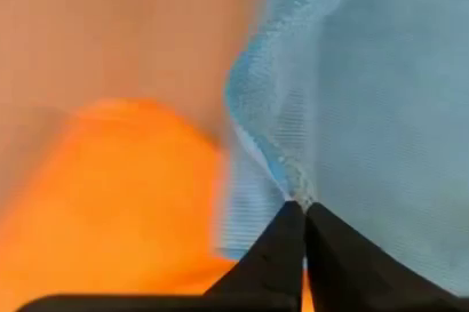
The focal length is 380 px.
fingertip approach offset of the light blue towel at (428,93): 0.141 m
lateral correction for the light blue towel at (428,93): right
